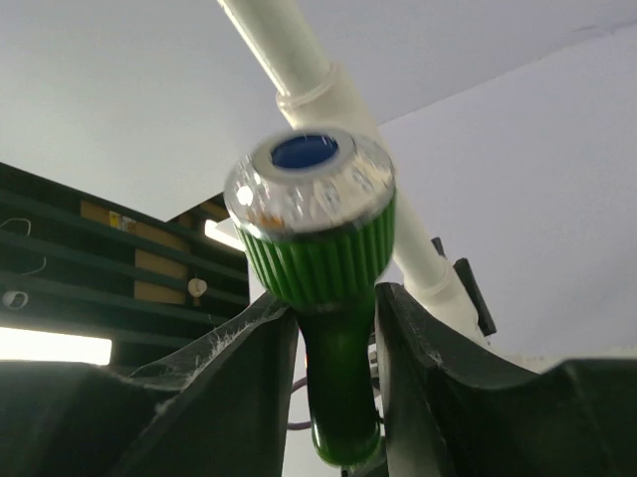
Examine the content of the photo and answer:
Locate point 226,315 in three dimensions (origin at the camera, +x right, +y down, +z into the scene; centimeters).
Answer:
(-56.1, 47.5, 269.0)

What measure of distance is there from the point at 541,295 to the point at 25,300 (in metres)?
2.013

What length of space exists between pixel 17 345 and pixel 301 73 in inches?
77.75

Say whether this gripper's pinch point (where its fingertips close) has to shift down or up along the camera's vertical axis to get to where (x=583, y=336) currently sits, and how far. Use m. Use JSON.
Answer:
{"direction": "down", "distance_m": 0.123}

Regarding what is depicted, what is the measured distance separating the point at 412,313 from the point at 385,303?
1.3 centimetres

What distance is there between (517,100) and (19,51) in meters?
0.800

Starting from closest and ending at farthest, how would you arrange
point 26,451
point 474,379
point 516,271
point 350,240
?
point 26,451 < point 474,379 < point 350,240 < point 516,271

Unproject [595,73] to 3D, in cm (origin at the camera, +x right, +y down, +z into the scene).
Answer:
(46.4, -27.7, 68.2)

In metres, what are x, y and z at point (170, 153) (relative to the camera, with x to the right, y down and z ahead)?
(-0.311, -0.181, 0.928)

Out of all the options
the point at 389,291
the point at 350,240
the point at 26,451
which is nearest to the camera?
the point at 26,451

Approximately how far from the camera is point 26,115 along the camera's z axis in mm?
788

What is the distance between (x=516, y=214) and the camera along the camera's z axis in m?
0.687

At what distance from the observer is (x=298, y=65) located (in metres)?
0.170

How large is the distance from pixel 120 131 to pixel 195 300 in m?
1.816

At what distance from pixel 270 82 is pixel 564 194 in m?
0.524

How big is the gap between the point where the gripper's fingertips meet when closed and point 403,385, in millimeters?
56

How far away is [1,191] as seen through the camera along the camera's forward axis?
1.906 meters

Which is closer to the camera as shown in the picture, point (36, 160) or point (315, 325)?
point (315, 325)

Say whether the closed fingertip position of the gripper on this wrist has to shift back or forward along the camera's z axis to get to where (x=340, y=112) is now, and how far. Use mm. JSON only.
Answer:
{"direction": "forward", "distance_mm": 33}

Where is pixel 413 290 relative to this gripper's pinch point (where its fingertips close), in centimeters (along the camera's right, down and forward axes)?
(5.4, 1.6, 12.0)

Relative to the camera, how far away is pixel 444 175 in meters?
0.775

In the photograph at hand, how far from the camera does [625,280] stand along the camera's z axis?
1.903 feet

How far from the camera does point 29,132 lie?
83.3cm

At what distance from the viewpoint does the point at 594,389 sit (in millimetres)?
32

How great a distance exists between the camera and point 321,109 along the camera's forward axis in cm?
18.0

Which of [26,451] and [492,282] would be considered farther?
[492,282]
